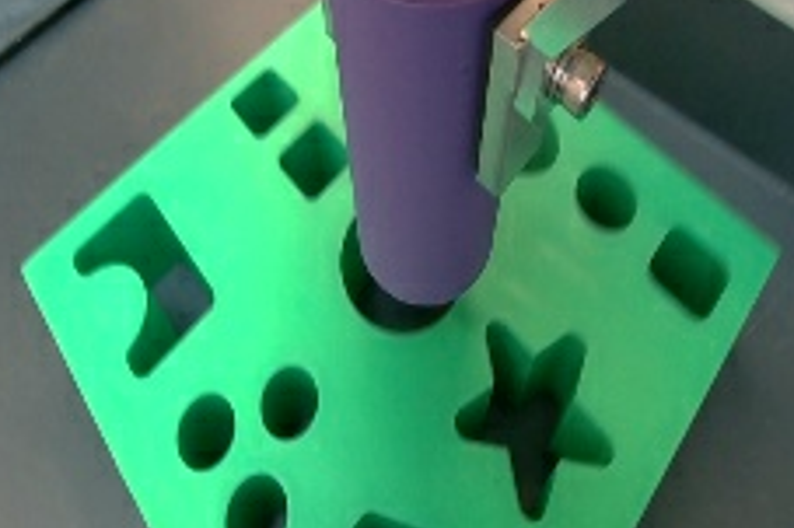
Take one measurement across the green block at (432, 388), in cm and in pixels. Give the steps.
Actual size ≈ 23.9 cm
Opposite edges: (93, 207), (645, 503)
Size in pixels = sqrt((645 - 93)^2 + (503 - 207)^2) = 626 px
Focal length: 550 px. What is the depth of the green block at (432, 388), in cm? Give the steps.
Depth = focal length * actual size / size in pixels = 550 * 23.9 / 626 = 21.0 cm
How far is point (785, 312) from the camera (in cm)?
26.2
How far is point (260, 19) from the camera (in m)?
0.362
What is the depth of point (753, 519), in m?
0.224
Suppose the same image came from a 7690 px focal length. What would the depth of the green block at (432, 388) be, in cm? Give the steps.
Depth = focal length * actual size / size in pixels = 7690 * 23.9 / 626 = 293.6 cm
